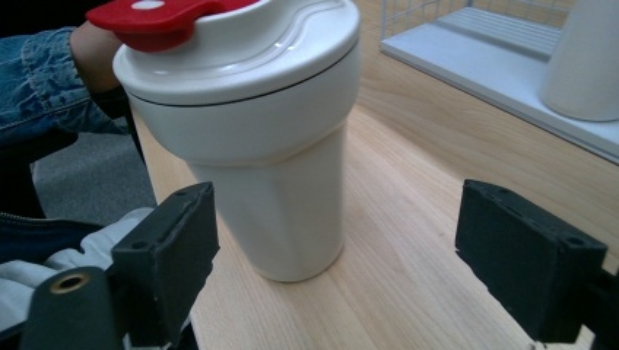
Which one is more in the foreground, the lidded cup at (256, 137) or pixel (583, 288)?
Pixel (583, 288).
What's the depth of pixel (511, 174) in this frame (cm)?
23.4 centimetres.
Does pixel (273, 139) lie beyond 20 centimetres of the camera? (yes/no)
No.
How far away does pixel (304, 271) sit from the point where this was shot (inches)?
7.3 inches.
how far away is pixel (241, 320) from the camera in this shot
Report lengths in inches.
7.2 inches.
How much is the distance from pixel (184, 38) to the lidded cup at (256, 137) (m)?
0.035 metres.
